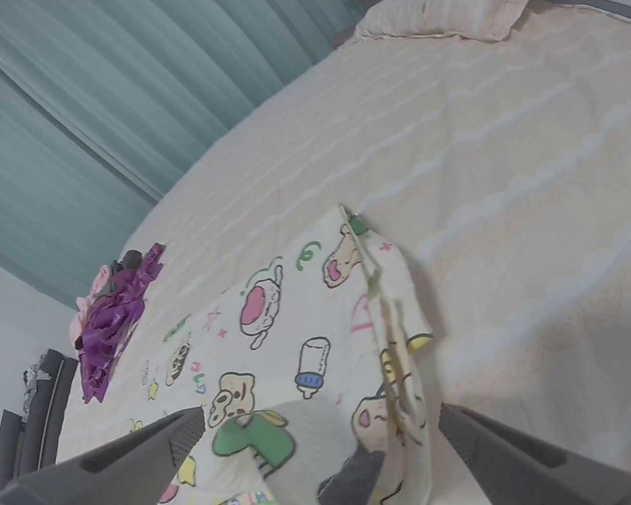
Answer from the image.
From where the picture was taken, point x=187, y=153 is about 138.1 centimeters away.
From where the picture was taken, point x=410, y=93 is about 31.2 centimeters away.
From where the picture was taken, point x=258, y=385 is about 14.1 centimeters away.
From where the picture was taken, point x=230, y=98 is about 125.7 centimeters away.
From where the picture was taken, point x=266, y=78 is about 124.0 centimeters away.
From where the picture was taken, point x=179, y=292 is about 36.3 centimeters away.
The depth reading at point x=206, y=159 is 103.8 centimeters.
